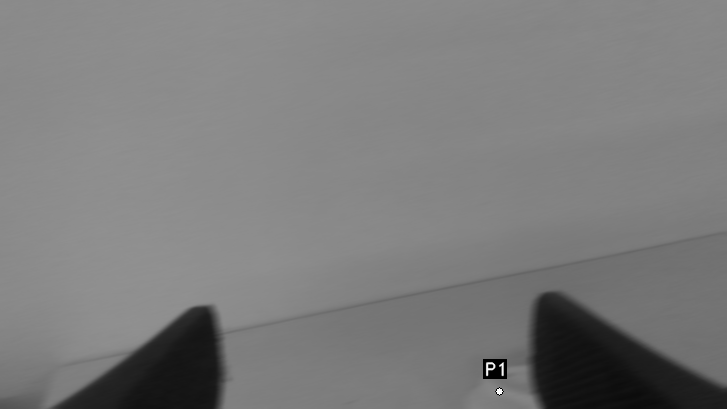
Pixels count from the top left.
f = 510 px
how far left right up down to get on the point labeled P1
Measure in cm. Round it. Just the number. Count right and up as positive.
[12, -26]
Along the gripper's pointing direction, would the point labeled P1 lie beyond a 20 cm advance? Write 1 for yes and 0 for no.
1
